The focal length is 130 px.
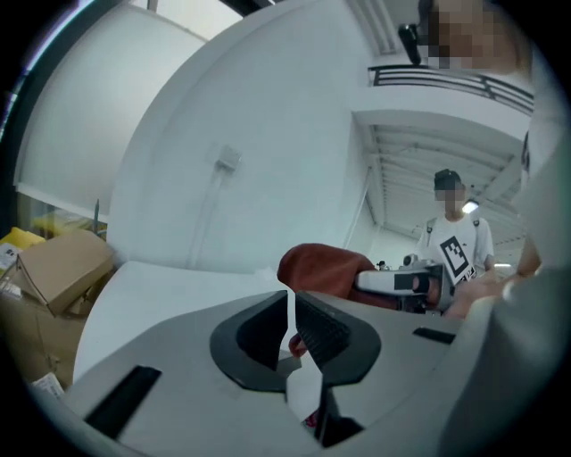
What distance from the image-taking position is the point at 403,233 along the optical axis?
4.261 meters

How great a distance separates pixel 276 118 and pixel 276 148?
0.528 feet

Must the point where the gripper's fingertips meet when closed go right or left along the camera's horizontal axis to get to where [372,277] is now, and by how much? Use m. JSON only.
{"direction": "right", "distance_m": 0.095}

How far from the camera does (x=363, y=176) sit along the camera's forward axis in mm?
1763

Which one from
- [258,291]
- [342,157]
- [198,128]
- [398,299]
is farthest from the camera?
[342,157]

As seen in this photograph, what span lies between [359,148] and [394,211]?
9.857 ft

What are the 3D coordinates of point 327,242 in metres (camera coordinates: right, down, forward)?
(0.459, 0.160, 1.470)

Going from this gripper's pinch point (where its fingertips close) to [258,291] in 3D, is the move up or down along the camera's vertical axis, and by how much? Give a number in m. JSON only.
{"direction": "down", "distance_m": 0.233}

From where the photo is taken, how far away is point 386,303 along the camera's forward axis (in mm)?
126

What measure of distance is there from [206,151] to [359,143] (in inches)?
67.38

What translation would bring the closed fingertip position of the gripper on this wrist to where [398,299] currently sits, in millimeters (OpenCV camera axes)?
(126, 33, 13)

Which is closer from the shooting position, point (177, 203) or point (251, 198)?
point (177, 203)

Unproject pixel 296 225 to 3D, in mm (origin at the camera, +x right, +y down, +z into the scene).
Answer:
(69, -19, 958)

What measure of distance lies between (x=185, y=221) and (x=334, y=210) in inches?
49.75

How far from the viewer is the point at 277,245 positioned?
0.872 m

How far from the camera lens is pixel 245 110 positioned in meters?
0.463

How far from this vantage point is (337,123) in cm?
94.2

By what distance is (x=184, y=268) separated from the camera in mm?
499

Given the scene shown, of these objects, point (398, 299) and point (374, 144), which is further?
point (374, 144)

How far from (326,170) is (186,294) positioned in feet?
3.848

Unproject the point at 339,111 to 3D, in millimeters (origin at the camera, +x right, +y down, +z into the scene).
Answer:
(455, -1017, 906)

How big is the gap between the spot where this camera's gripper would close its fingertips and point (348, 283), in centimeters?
7.9

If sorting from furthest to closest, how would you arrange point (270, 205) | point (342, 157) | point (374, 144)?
point (374, 144) > point (342, 157) > point (270, 205)

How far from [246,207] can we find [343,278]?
579 mm

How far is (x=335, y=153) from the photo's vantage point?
1.050 meters

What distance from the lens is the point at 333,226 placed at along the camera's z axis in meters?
1.448

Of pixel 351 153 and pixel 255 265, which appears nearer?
pixel 255 265
